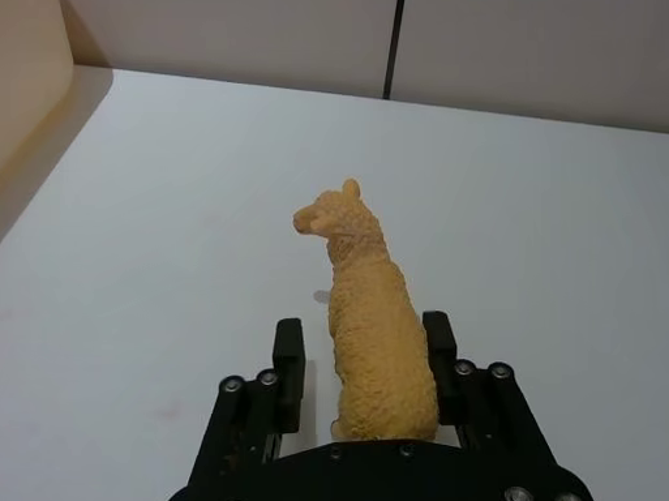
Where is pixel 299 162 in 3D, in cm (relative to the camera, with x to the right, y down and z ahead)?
(-1.9, -4.7, 27.4)

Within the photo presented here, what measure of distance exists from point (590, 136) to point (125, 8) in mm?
291

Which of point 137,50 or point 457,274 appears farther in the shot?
point 137,50

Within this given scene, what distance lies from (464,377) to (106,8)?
0.30 metres

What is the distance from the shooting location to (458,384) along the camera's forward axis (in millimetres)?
147

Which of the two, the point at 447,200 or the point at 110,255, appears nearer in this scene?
the point at 110,255

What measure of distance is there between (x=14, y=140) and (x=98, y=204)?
0.174ft

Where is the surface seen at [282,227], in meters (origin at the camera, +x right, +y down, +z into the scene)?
(-0.024, -0.011, 0.244)

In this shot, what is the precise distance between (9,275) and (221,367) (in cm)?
9.9

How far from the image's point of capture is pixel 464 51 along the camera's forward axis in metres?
0.30

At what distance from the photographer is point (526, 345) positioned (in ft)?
0.68

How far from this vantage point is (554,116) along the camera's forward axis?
1.047 feet

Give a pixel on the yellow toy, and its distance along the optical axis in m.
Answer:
(359,291), 0.159 m

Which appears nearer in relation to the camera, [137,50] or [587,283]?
[587,283]

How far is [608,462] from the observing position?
0.586 ft

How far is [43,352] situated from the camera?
0.19 metres

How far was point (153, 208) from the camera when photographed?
0.24 meters

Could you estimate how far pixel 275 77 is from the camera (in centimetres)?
32.9
